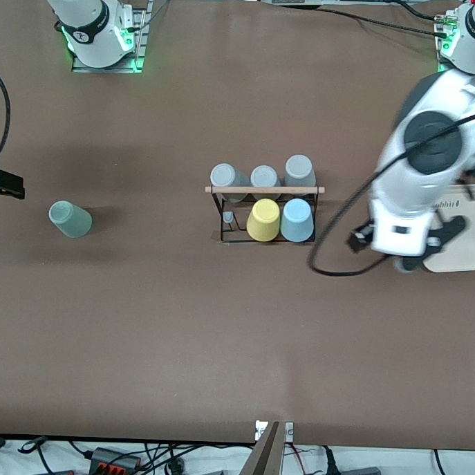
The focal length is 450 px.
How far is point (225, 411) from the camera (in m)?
0.979
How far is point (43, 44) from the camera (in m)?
1.295
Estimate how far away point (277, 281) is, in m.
1.074
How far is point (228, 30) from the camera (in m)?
1.300
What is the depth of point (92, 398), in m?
0.988
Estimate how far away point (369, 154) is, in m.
1.184
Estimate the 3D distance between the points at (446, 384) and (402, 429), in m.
0.139
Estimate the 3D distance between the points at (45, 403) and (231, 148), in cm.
73.5
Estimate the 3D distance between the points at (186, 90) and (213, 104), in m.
0.091
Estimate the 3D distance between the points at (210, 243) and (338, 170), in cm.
37.6
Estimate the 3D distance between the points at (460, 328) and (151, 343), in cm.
70.8
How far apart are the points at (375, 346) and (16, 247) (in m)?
0.895
